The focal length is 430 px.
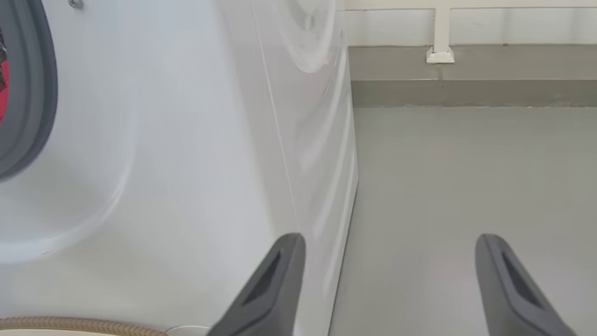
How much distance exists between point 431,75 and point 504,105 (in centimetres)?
20.2

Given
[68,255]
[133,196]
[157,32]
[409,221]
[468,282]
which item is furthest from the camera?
[409,221]

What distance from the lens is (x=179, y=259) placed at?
40.1 centimetres

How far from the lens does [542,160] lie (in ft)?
2.77

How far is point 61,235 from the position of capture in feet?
1.42

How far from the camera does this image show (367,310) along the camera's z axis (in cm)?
60.1

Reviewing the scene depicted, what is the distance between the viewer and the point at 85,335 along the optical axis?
1.596ft

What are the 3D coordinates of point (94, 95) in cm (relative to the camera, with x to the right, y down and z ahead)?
(-14.5, -5.1, 34.3)

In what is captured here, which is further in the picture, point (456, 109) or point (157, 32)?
point (456, 109)

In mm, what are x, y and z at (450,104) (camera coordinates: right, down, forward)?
(387, -166, 1087)

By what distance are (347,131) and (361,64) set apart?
52.9 cm

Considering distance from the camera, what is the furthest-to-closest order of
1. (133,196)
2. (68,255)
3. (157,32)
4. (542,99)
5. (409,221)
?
(542,99), (409,221), (68,255), (133,196), (157,32)

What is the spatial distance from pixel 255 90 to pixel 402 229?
489mm

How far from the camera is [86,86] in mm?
342

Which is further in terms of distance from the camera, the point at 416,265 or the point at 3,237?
the point at 416,265

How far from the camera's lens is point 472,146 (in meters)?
0.93

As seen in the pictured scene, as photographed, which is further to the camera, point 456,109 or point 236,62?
point 456,109

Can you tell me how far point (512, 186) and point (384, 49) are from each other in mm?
616

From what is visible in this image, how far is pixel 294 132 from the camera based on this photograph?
410 mm

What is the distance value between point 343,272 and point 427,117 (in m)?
0.55

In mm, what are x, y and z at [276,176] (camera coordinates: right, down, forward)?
(-19, 7, 359)

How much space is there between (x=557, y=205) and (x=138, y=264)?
2.246 ft

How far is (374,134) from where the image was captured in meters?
1.03
